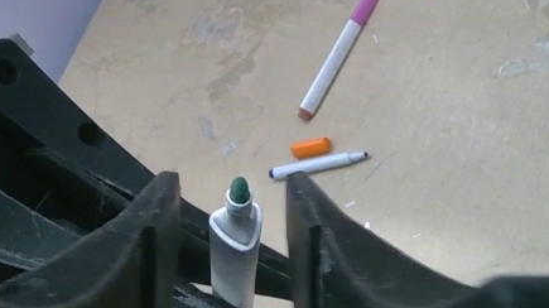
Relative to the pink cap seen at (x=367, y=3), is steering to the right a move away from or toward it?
toward
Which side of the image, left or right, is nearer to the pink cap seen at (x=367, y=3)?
right
